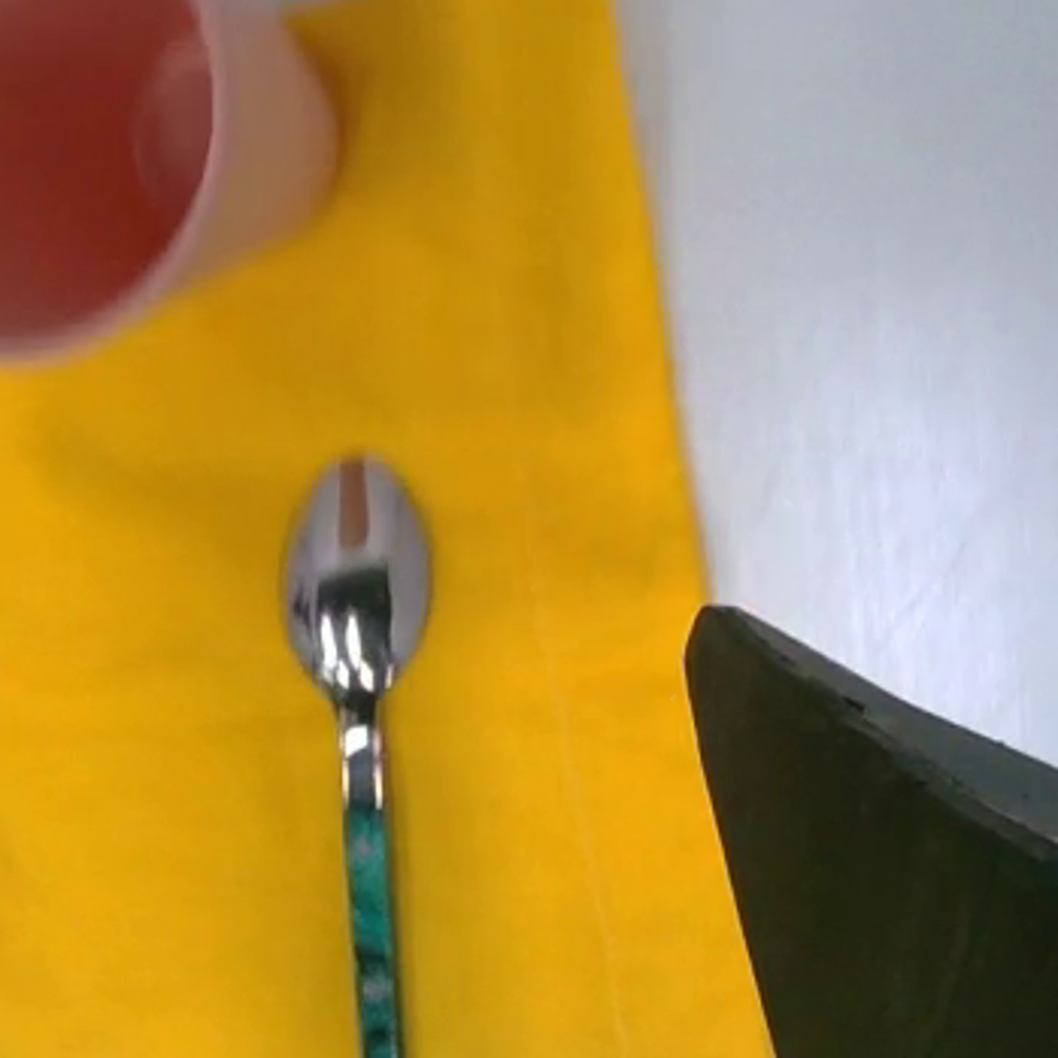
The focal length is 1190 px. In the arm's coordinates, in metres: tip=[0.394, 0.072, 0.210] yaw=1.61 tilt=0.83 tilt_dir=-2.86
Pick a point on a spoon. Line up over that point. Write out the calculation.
Spoon: at (356, 562)
Going straight down, the gripper lands at: (511, 497)
Gap right in the image: about -0.043 m
Gap up in the image: about -0.019 m
Image right, in the arm's axes = (cos(yaw), sin(yaw)) = (cos(1.61), sin(1.61)) = (-0.039, 0.999)
Image up, in the arm's axes = (-sin(yaw), cos(yaw)) = (-0.999, -0.039)
Move = gap right * image right + gap up * image up = -0.043 * (-0.039, 0.999) + (-0.019) * (-0.999, -0.039) = (0.021, -0.042) m
Target = tip + move = (0.394, 0.072) + (0.021, -0.042) = (0.415, 0.030) m
Distance to move = sqrt(0.021^2 + (-0.042)^2) = 0.047 m
Lined up before the move (within 0.02 m)? 0.047 >= 0.02, so no
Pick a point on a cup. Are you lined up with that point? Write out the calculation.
Cup: at (40, 122)
Going straight down, the gripper lands at: (511, 497)
Gap right in the image: about -0.104 m
Gap up in the image: about 0.092 m
Image right, in the arm's axes = (cos(yaw), sin(yaw)) = (cos(1.61), sin(1.61)) = (-0.039, 0.999)
Image up, in the arm's axes = (-sin(yaw), cos(yaw)) = (-0.999, -0.039)
Move = gap right * image right + gap up * image up = -0.104 * (-0.039, 0.999) + 0.092 * (-0.999, -0.039) = (-0.088, -0.107) m
Target = tip + move = (0.394, 0.072) + (-0.088, -0.107) = (0.306, -0.035) m
Distance to move = sqrt((-0.088)^2 + (-0.107)^2) = 0.139 m
Lined up (within 0.02 m)? 0.139 >= 0.02, so no
